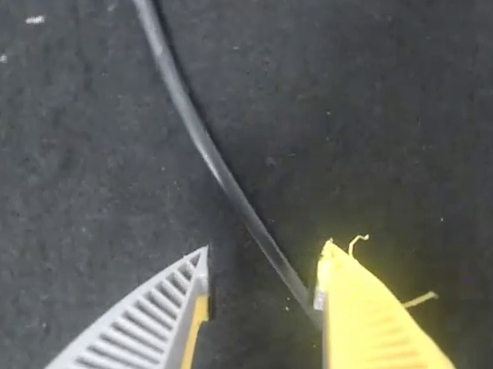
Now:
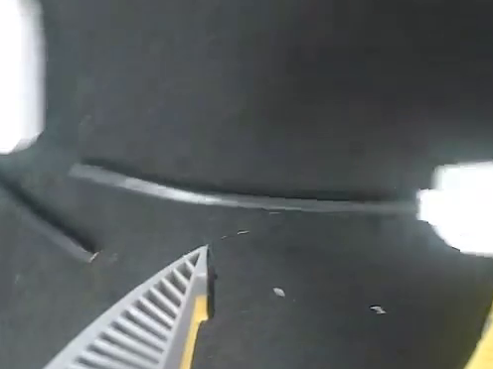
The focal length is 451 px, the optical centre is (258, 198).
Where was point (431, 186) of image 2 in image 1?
out of view
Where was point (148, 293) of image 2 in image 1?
on the gripper
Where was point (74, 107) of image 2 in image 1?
out of view
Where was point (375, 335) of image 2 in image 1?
out of view
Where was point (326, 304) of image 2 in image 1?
out of view
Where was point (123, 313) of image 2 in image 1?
on the gripper
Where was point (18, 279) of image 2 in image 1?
out of view
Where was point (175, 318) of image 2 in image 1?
on the gripper
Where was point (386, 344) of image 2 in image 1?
out of view
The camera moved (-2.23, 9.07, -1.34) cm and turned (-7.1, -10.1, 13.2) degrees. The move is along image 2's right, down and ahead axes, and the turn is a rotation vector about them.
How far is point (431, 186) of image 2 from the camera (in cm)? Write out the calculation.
Match in image 1: out of view, so can't triangulate
Depth ≈ 17.6 cm
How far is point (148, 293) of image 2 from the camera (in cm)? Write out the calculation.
Match in image 1: it moves with the camera, so can't triangulate
Depth ≈ 10.7 cm
